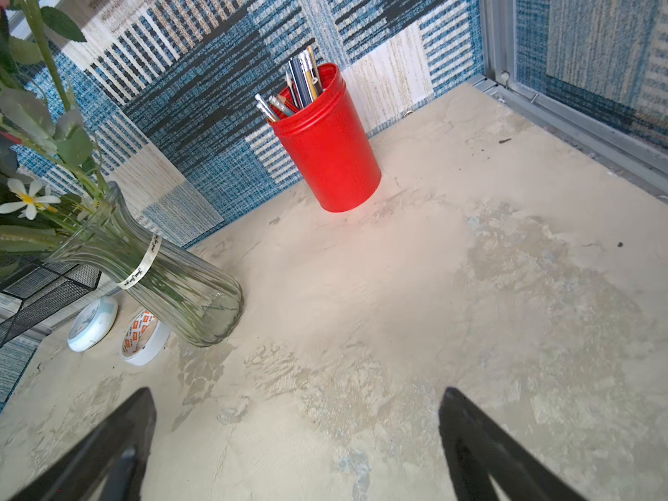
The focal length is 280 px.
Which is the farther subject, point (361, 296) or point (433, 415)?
point (361, 296)

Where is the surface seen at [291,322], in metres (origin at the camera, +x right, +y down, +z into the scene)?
(-0.055, 0.085, 0.354)

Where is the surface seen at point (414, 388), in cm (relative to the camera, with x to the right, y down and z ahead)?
(6.9, 11.3, 25.6)

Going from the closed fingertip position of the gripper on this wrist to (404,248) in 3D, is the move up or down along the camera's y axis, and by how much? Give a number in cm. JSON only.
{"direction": "up", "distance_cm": 5.2}

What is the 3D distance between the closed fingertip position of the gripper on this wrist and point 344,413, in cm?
19.6

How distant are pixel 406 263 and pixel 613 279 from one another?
163 millimetres

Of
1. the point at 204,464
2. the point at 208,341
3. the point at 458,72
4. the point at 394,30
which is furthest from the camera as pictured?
the point at 458,72

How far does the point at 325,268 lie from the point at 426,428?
0.203 meters

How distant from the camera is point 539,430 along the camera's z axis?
0.210 m

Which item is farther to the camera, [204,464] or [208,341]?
[208,341]

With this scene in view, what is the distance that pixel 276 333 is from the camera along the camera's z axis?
0.353 m

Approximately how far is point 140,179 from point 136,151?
0.053 metres

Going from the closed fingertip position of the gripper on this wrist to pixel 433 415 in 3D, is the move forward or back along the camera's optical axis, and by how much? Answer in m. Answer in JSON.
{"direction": "forward", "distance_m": 0.144}

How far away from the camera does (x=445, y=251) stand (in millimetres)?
320

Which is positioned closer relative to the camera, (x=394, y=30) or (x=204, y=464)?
(x=204, y=464)

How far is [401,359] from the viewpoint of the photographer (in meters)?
0.274

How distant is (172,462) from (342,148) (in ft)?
1.339

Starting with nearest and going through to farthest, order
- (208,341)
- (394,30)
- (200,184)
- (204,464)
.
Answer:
(204,464) → (208,341) → (394,30) → (200,184)

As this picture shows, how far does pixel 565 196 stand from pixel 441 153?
15.7cm

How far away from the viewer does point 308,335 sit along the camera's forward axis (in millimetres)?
331

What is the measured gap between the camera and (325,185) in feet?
1.311

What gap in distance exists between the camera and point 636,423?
19.6 cm

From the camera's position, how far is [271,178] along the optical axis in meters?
0.559

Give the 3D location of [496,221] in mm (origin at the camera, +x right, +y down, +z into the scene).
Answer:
(169, -28, 315)

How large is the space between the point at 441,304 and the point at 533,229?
0.111 metres

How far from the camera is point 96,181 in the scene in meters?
0.251

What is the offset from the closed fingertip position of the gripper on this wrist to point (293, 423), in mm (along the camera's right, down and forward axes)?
(-33, 113, 186)
